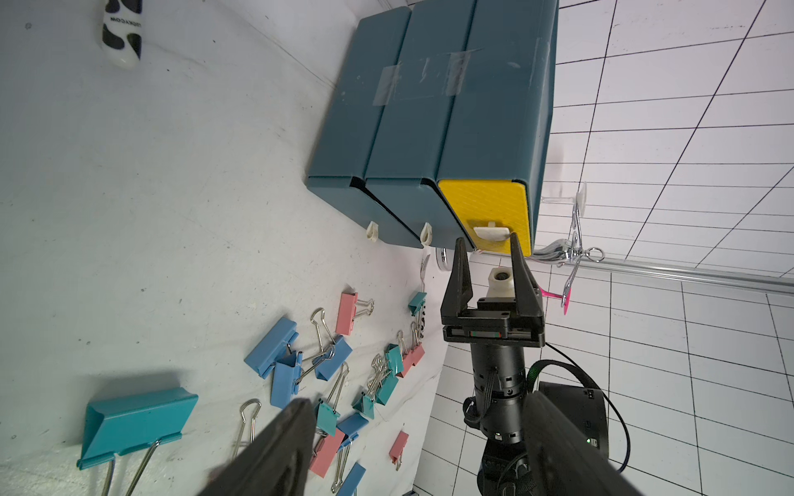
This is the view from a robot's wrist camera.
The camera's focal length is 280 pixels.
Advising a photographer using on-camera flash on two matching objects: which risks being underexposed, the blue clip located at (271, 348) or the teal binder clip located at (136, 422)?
the blue clip

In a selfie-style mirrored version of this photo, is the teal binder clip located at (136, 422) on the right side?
yes

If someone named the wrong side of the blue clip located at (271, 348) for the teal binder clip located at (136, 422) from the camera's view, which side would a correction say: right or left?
left

